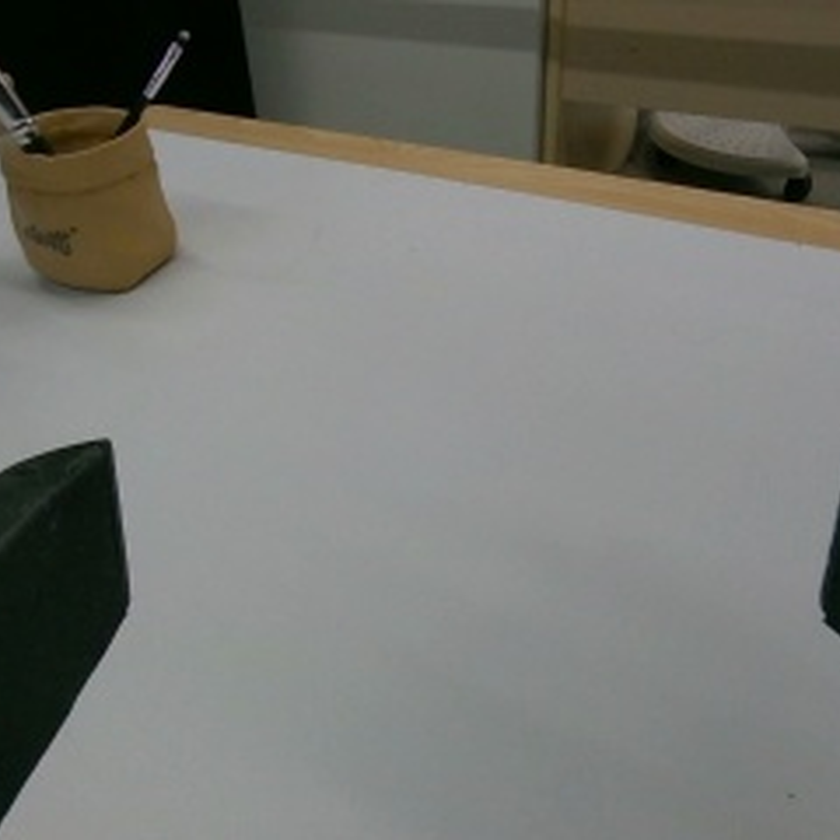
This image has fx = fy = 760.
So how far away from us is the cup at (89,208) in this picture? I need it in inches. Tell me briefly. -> The camera sees the cup at (89,208) at a depth of 14.9 in.
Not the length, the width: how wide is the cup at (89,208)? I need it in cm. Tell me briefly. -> The width of the cup at (89,208) is 7.9 cm.
